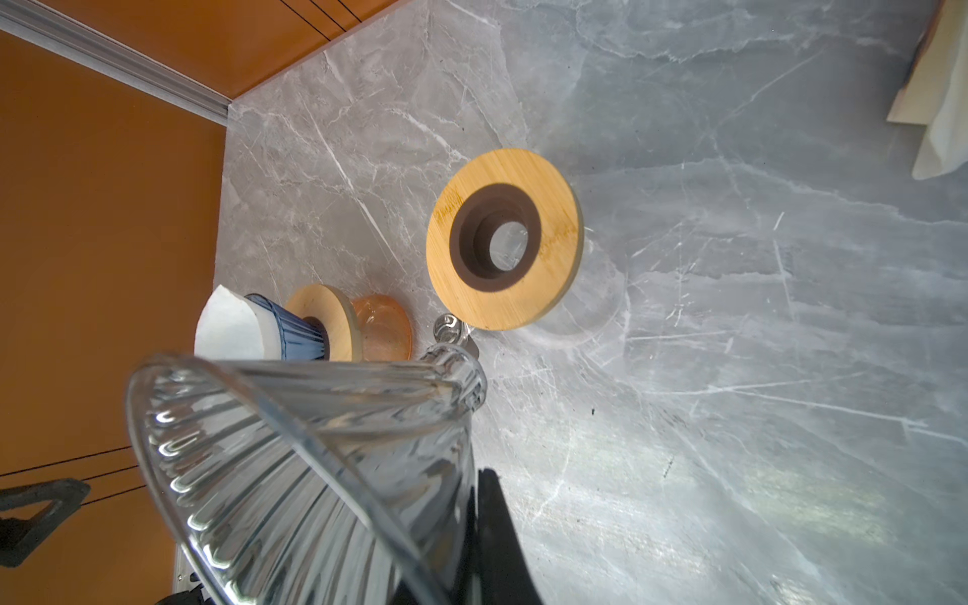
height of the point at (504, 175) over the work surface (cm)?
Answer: Approximately 12.3 cm
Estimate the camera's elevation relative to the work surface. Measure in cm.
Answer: Approximately 29.6 cm
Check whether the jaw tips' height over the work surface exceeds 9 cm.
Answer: Yes
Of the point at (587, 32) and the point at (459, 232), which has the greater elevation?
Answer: The point at (459, 232)
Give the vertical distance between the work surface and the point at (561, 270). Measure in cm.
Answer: Approximately 12.2 cm
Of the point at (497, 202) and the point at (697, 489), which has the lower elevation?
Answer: The point at (697, 489)
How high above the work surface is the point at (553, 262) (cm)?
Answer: Approximately 12.2 cm
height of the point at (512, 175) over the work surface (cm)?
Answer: Approximately 12.3 cm
